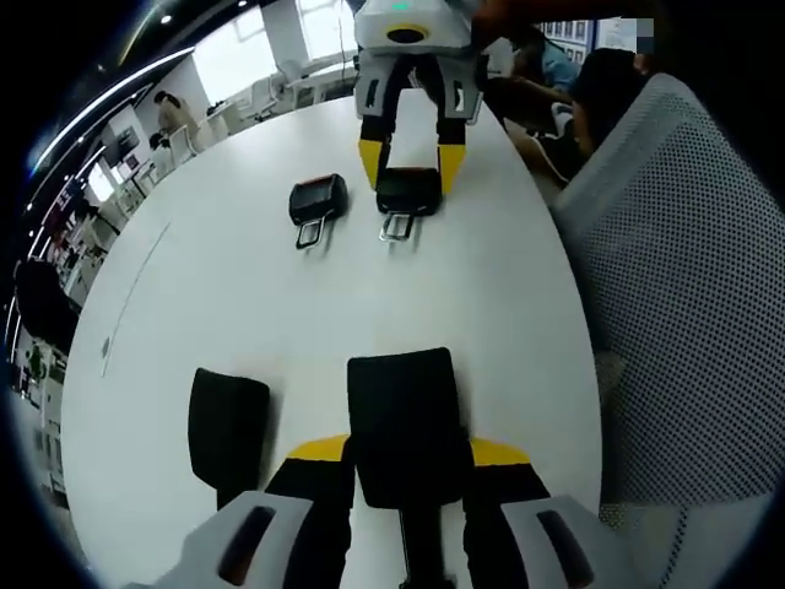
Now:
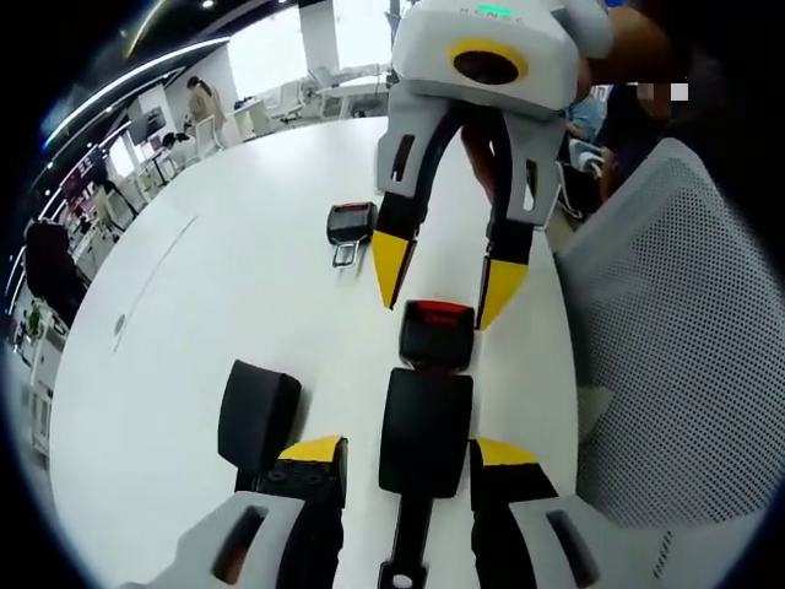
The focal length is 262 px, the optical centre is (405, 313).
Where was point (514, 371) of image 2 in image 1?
[517, 345]
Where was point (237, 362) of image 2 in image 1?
[199, 371]
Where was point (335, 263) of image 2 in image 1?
[300, 244]
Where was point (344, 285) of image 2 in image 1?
[310, 265]
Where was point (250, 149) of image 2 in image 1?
[223, 145]
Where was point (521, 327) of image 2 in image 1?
[520, 292]
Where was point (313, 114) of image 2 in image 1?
[287, 108]
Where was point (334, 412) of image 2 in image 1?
[308, 415]
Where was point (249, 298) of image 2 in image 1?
[216, 298]
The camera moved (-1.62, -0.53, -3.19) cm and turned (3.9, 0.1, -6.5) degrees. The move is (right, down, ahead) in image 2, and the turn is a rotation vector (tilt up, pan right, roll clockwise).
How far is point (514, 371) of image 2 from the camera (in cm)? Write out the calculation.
Same point in image 1: (517, 345)
Lens distortion: too large to triangulate
Depth ≈ 18.1 cm
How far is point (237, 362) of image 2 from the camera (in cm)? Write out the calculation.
Same point in image 1: (199, 371)
Lens distortion: too large to triangulate
Depth ≈ 15.5 cm
